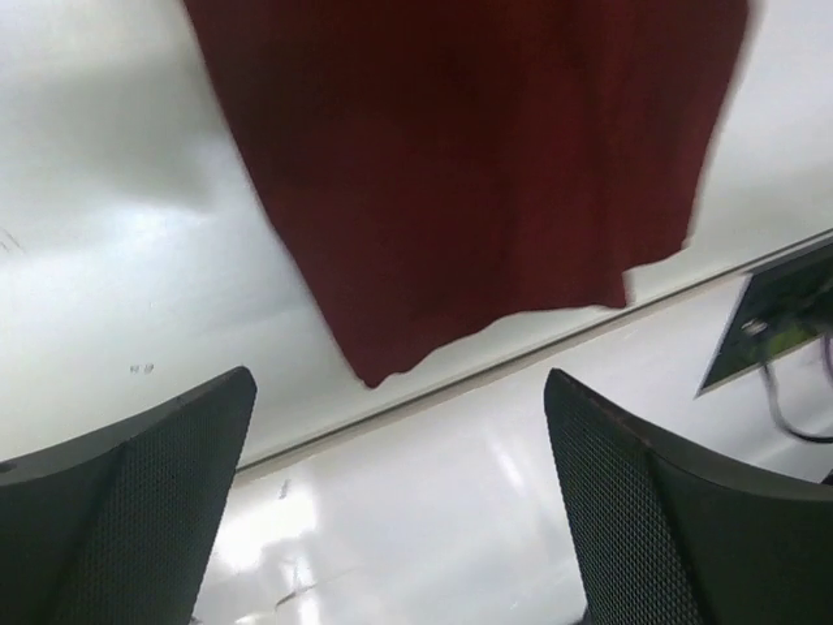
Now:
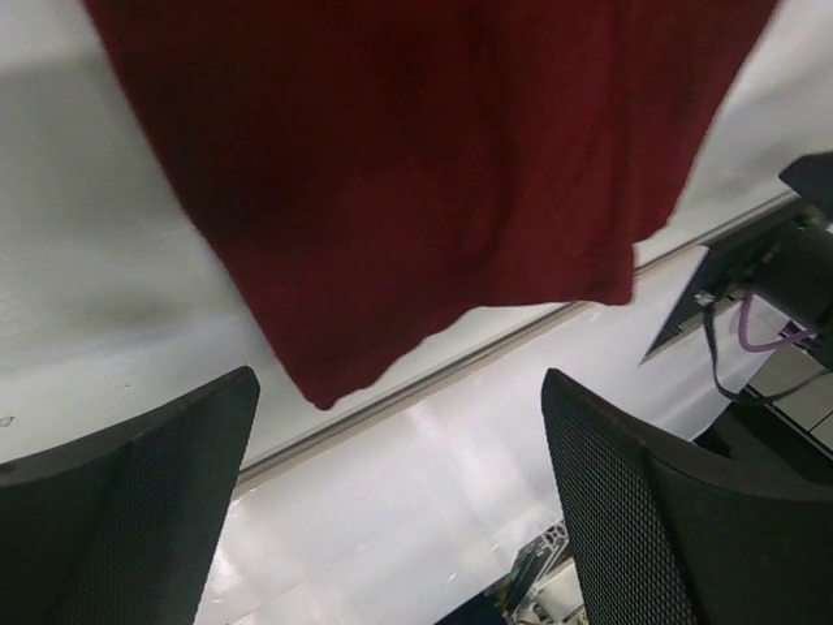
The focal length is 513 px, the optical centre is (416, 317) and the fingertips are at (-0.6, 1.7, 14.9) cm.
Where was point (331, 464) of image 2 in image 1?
[385, 443]
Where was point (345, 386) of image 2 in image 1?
[389, 367]
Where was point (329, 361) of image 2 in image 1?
[376, 343]
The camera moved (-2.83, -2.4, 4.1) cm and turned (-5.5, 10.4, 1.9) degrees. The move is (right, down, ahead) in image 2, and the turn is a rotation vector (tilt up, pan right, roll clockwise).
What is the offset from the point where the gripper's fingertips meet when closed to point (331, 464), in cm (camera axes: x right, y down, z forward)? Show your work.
In image 1: (385, 443)
Lens distortion: small
With the camera's turn undone = (385, 443) rotated by (5.5, -10.4, -1.9) degrees = (294, 397)
Parallax in y = 397 - 464 = -67 px
Pixels from centre = 397 - 317 = 80 px
Depth = (focal length × move down - pixels from centre × move ahead) / parallax = (513 × (-2.4) - 80 × 4.1) / (-67) = (-1231.2 - 328) / (-67) = -1559.2 / (-67) = 23.3 cm
Right of the camera = (x - centre x) × depth / focal length = (331 - 416) × 23.3 / 513 = -3.9 cm
Down from the camera = (y - centre y) × depth / focal length = (464 - 317) × 23.3 / 513 = 6.7 cm
From the fingertips = (right, down, depth) - fingertips = (-3.9, 6.7, 23.3) - (-0.6, 1.7, 14.9) = (-3.3, 5.0, 8.4) cm
Is that point where the fingertips would close? no
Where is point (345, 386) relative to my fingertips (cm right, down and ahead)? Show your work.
In image 1: (389, 367)
Lens distortion: small
With the camera's turn undone = (389, 367) rotated by (5.5, -10.4, -1.9) degrees = (295, 321)
Parallax in y = 321 - 386 = -65 px
Pixels from centre = 321 - 317 = 4 px
Depth = (focal length × move down - pixels from centre × move ahead) / parallax = (513 × (-2.4) - 4 × 4.1) / (-65) = (-1231.2 - 16.4) / (-65) = -1247.6 / (-65) = 19.2 cm
Right of the camera = (x - centre x) × depth / focal length = (345 - 416) × 19.2 / 513 = -2.7 cm
Down from the camera = (y - centre y) × depth / focal length = (386 - 317) × 19.2 / 513 = 2.6 cm
From the fingertips = (right, down, depth) - fingertips = (-2.7, 2.6, 19.2) - (-0.6, 1.7, 14.9) = (-2.1, 0.9, 4.3) cm
Is that point where the fingertips would close? no
